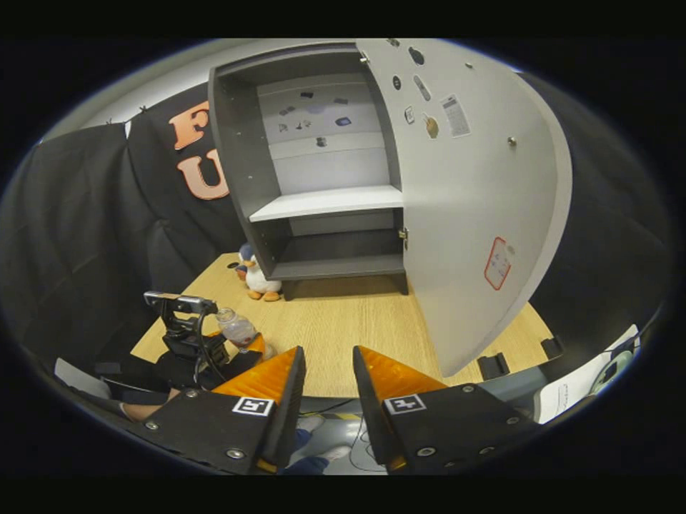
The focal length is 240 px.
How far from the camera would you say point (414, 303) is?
2.100 feet

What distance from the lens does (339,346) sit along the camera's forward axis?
0.527 metres

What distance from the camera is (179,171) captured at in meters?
0.864

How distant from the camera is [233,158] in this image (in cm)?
46.8

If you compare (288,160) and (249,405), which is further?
(288,160)

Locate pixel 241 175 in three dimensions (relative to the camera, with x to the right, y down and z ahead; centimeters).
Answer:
(-25.8, -24.2, 51.5)

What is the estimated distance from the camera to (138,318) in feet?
3.012

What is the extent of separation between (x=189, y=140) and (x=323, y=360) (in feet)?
3.892

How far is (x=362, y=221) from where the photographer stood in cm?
93.3

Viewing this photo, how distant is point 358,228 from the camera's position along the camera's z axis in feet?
3.116

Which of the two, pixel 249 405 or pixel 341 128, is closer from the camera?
pixel 249 405

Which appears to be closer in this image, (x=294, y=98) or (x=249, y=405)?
(x=249, y=405)

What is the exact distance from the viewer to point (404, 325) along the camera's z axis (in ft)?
1.858

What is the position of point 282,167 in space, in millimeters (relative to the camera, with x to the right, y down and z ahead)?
(-226, -395, 795)

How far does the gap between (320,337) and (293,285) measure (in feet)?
0.958

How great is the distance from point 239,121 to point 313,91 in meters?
0.339

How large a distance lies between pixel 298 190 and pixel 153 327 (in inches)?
34.16
